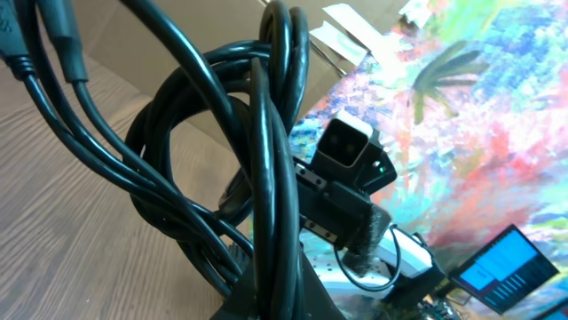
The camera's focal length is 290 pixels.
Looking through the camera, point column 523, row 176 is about 1.179 metres away.
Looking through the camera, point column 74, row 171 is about 0.531 metres away.
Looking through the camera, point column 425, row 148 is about 1.067 metres away.
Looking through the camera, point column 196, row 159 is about 0.821 metres away.
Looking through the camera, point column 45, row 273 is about 0.395 metres away.
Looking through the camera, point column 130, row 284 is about 0.464 metres away.
